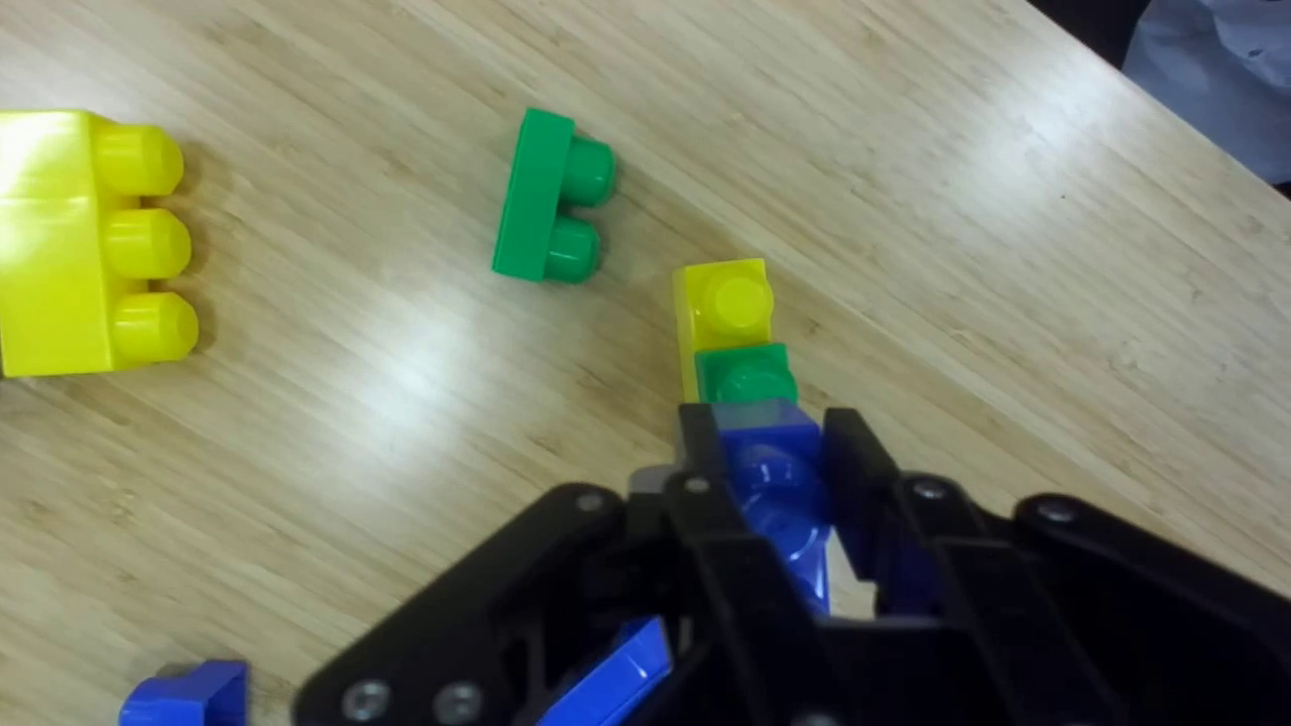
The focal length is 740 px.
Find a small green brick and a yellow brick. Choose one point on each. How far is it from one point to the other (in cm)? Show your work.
Small green brick: pixel (746, 374), depth ≈ 25.3 cm
Yellow brick: pixel (87, 245), depth ≈ 27.3 cm
Offset in the image plane ≈ 24.5 cm
Depth offset = 27.3 - 25.3 = 2.0 cm
Distance = √(offset in the image plane² + depth offset²) = √(24.5² + 2.0²) = 24.6 cm
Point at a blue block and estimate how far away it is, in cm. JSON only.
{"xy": [163, 697], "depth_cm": 29.3}
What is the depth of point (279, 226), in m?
0.308
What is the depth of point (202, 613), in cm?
32.1
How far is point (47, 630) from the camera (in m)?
0.316
